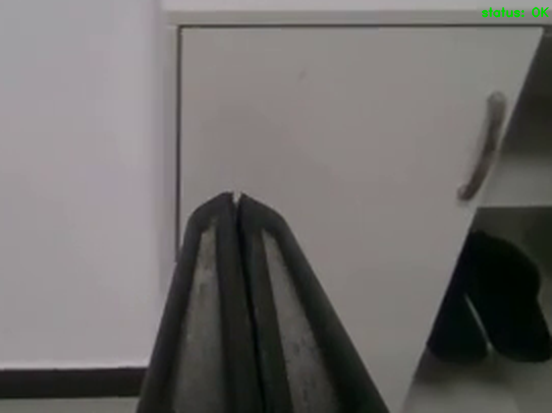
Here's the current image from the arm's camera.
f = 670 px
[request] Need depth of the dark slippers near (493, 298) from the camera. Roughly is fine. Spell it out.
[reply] seventy-eight centimetres
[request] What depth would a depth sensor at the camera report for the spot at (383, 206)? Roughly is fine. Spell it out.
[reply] fifty centimetres
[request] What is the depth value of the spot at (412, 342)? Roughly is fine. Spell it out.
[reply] sixty-one centimetres
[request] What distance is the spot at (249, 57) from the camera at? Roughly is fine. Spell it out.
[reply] forty centimetres
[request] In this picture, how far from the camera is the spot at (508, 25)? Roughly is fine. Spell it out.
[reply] forty-three centimetres
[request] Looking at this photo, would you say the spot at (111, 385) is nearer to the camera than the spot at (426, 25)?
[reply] no
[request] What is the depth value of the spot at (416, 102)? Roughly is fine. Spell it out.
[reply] forty-five centimetres
